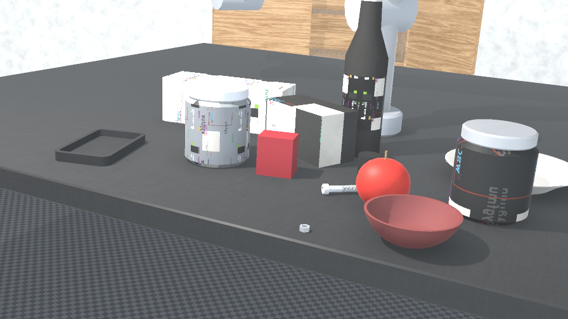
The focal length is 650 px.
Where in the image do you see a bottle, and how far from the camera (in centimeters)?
(366, 76), 87.6 centimeters

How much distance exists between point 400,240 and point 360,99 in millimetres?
319

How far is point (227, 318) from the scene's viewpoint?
1.634m

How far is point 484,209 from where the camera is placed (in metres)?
0.688

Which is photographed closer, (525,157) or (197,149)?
(525,157)

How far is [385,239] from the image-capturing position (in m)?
0.631

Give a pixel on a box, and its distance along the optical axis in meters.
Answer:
(315, 128), 0.848 meters

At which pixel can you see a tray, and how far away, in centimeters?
[100,147], 88.6 centimeters

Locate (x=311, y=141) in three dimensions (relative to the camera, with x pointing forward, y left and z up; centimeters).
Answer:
(85.8, -3.7, 2.4)

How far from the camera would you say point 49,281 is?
1769 millimetres

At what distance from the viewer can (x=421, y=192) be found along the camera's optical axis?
0.787 metres

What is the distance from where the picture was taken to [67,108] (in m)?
1.099

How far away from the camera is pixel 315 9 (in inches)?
105.96

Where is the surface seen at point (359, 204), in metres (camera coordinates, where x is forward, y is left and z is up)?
(0.737, -0.086, -0.051)

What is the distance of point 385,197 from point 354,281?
0.107m

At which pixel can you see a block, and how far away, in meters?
(277, 154), 0.804 meters

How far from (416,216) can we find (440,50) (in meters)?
1.740

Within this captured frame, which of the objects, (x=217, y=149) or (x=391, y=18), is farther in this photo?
(x=391, y=18)

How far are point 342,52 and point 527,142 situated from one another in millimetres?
2055

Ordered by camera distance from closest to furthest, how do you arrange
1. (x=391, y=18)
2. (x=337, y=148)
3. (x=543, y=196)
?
(x=543, y=196)
(x=337, y=148)
(x=391, y=18)

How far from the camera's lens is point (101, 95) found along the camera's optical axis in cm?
120.6
